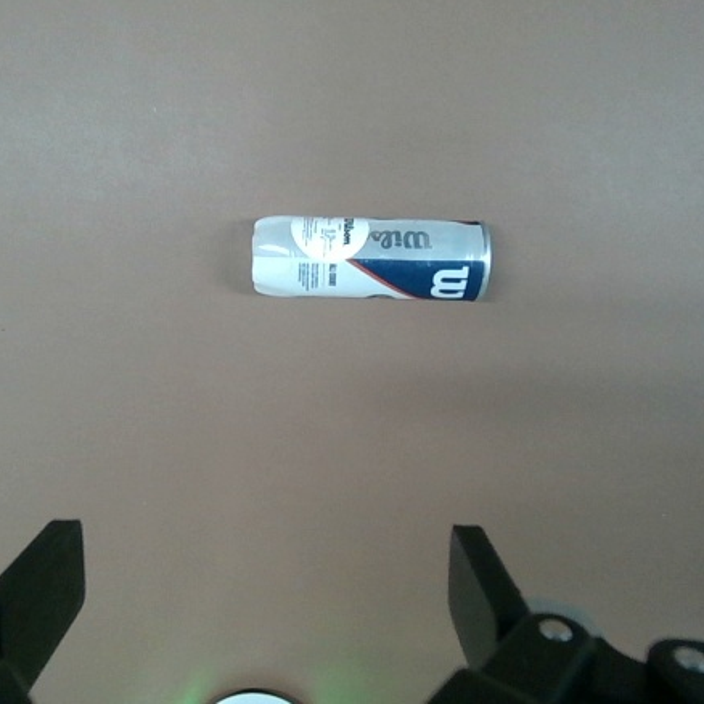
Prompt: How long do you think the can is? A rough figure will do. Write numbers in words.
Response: Eight inches

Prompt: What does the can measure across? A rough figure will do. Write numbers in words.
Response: Three inches

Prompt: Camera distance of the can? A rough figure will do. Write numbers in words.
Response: Twenty-two inches

